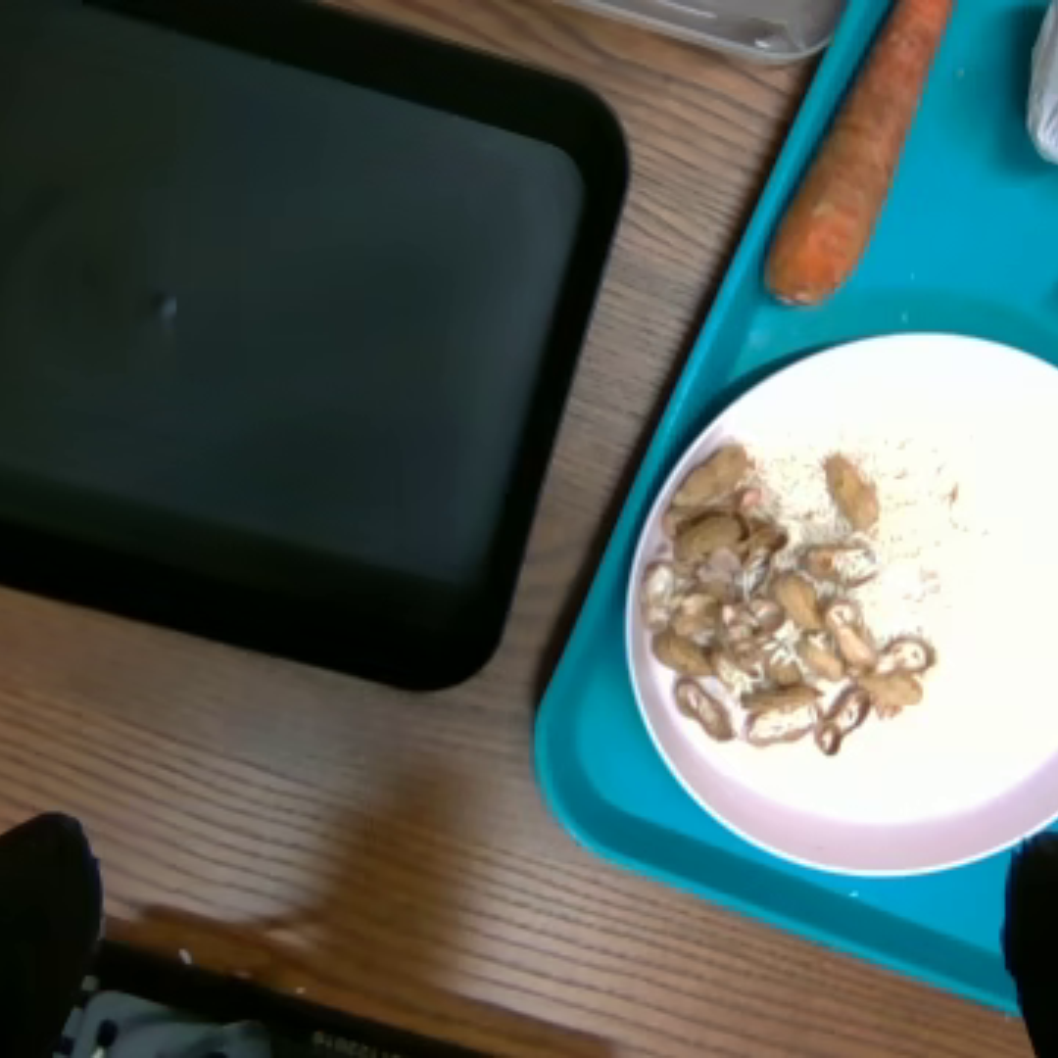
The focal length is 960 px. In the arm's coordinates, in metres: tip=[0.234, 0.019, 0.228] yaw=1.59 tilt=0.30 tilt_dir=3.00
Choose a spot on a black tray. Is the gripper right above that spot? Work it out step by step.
Black tray: at (113, 274)
Where the gripper would land: (518, 528)
Error right in the picture: about -0.130 m
Error up in the picture: about 0.081 m
Picture right, in the arm's axes = (cos(yaw), sin(yaw)) = (cos(1.59), sin(1.59)) = (-0.019, 1.000)
Picture up, in the arm's axes = (-sin(yaw), cos(yaw)) = (-1.000, -0.019)
Move = error right * picture right + error up * picture up = -0.130 * (-0.019, 1.000) + 0.081 * (-1.000, -0.019) = (-0.079, -0.132) m
New position = tip + move = (0.234, 0.019) + (-0.079, -0.132) = (0.155, -0.113) m
Length of the move = sqrt((-0.079)^2 + (-0.132)^2) = 0.154 m
Lined up (within 0.02 m)? 0.154 >= 0.02, so no
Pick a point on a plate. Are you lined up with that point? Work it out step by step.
Plate: at (953, 777)
Where the gripper would land: (518, 528)
Error right in the picture: about 0.157 m
Error up in the picture: about -0.090 m
Picture right, in the arm's axes = (cos(yaw), sin(yaw)) = (cos(1.59), sin(1.59)) = (-0.019, 1.000)
Picture up, in the arm's axes = (-sin(yaw), cos(yaw)) = (-1.000, -0.019)
Move = error right * picture right + error up * picture up = 0.157 * (-0.019, 1.000) + (-0.090) * (-1.000, -0.019) = (0.087, 0.159) m
New position = tip + move = (0.234, 0.019) + (0.087, 0.159) = (0.321, 0.178) m
Length of the move = sqrt(0.087^2 + 0.159^2) = 0.181 m
Lined up (within 0.02 m)? 0.181 >= 0.02, so no
